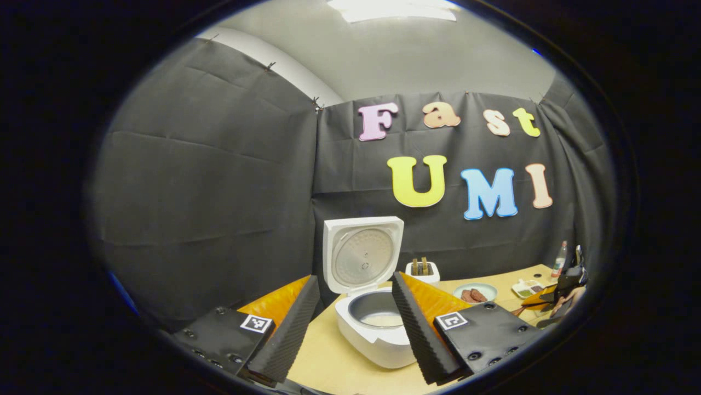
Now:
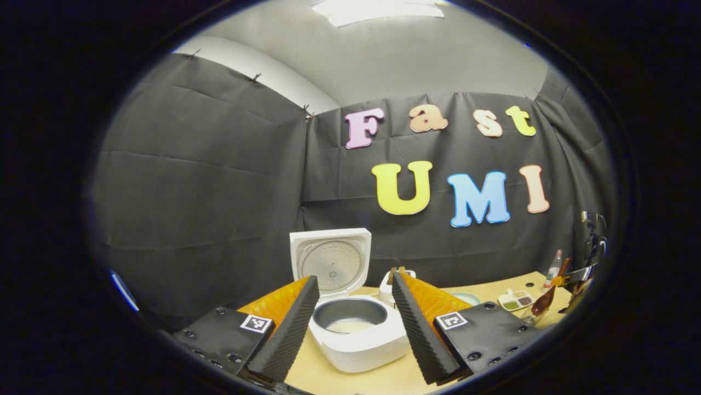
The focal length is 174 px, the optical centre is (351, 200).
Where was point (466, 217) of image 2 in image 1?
[478, 210]
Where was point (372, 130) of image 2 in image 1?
[386, 124]
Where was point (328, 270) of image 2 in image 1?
[361, 261]
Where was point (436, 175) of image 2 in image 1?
[450, 169]
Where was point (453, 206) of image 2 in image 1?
[466, 199]
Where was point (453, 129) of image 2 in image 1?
[465, 126]
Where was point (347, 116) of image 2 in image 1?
[360, 109]
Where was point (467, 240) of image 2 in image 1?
[479, 233]
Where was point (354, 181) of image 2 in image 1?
[368, 173]
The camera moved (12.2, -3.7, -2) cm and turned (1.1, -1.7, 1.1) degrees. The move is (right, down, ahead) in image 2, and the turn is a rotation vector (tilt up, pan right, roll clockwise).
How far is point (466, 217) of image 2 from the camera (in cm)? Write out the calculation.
Match in image 1: (478, 210)
Lens distortion: too large to triangulate
Depth ≈ 79.7 cm
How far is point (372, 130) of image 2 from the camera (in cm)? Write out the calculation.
Match in image 1: (386, 124)
Lens distortion: too large to triangulate
Depth ≈ 113.4 cm
